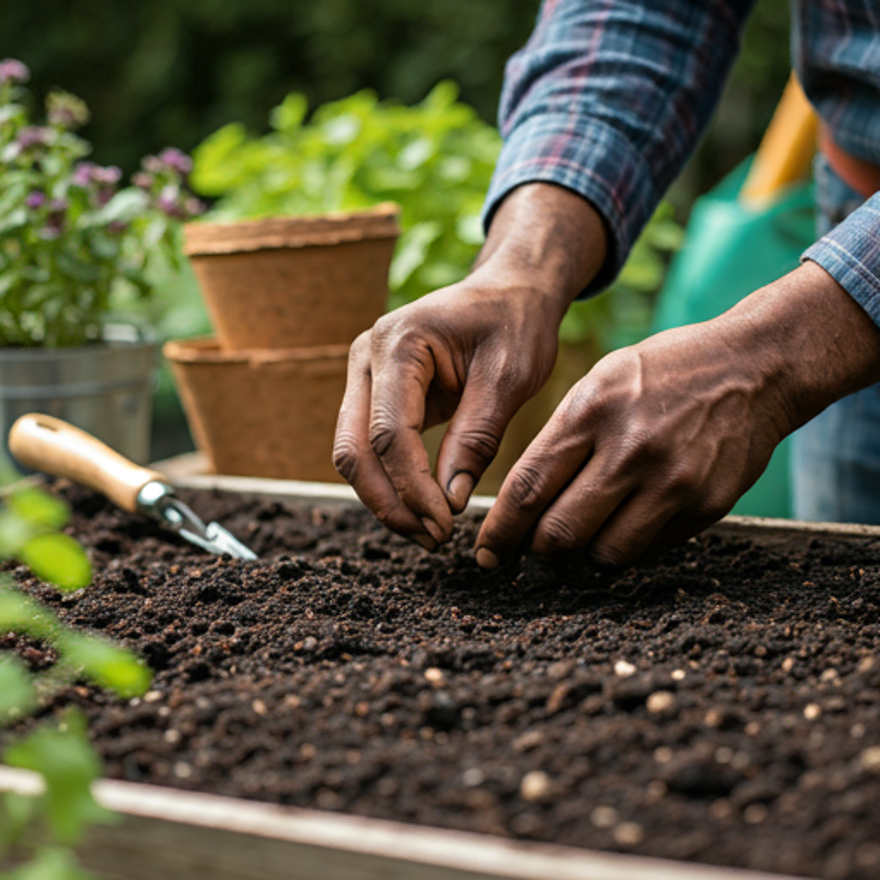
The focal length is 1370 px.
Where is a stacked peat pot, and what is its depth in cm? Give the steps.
Position in the image: (279, 336)
Opposite edges: (231, 473), (323, 215)
Size in the image = √((323 − 231)² + (473 − 215)²) = 274 px
Physical size ≈ 18.8 cm
Depth = focal length × physical size ÷ size in the image = 1370 × 18.8 ÷ 274 = 94.0 cm
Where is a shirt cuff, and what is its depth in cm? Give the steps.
Position in the image: (581, 174)
Opposite edges: (513, 131), (647, 222)
Size in the image = √((647 − 513)² + (222 − 131)²) = 162 px
Physical size ≈ 9.7 cm
Depth = focal length × physical size ÷ size in the image = 1370 × 9.7 ÷ 162 = 82.0 cm
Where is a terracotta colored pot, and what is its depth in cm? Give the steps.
Position in the image: (294, 277)
Opposite edges: (201, 287), (389, 265)
Size in the image = √((389 − 201)² + (287 − 265)²) = 189 px
Physical size ≈ 13.0 cm
Depth = focal length × physical size ÷ size in the image = 1370 × 13.0 ÷ 189 = 94.2 cm
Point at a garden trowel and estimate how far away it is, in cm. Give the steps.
Position in the image: (114, 478)
Opposite edges: (12, 425), (255, 557)
Size in the image = √((255 − 12)² + (557 − 425)²) = 277 px
Physical size ≈ 16.3 cm
Depth = focal length × physical size ÷ size in the image = 1370 × 16.3 ÷ 277 = 80.6 cm
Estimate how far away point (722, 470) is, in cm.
67.5
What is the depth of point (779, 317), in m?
0.673
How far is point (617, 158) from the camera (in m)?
0.817
